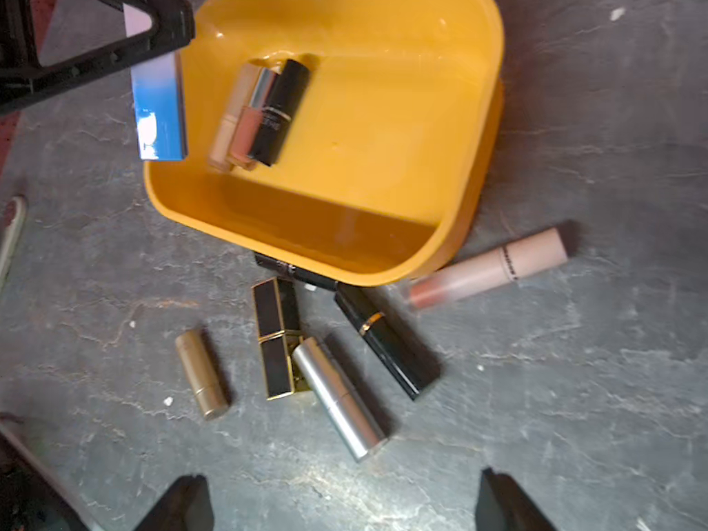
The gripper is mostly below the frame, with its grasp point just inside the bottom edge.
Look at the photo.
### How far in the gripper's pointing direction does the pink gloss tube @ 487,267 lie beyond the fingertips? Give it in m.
0.161 m or so.

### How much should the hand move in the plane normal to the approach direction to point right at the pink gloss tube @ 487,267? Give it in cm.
Shift 8.2 cm to the right and 4.0 cm down.

